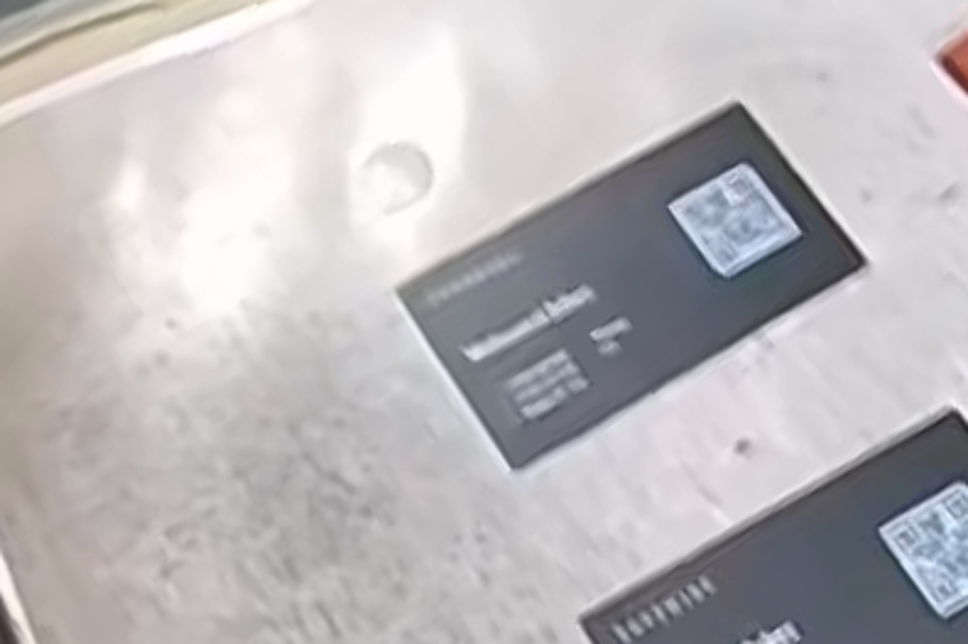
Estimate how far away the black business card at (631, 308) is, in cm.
35.4
